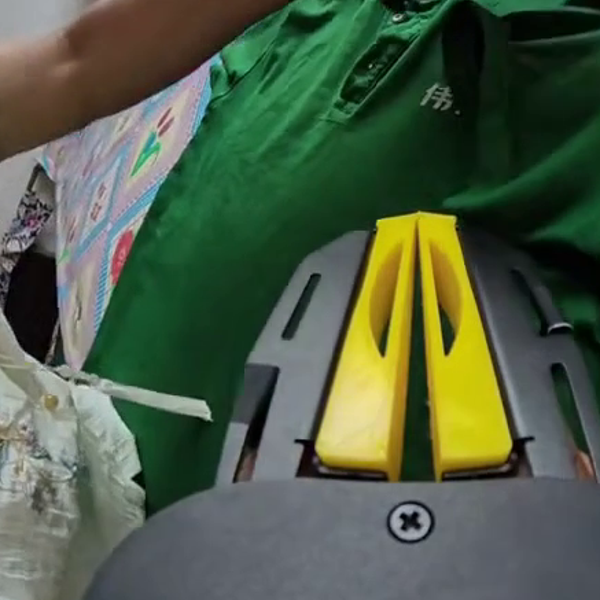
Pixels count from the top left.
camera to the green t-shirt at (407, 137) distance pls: Approximately 0.267 metres
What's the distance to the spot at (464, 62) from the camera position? Approximately 0.239 metres
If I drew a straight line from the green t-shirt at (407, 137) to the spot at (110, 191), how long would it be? Approximately 0.805 metres
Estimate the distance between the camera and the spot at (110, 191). Approximately 0.862 metres
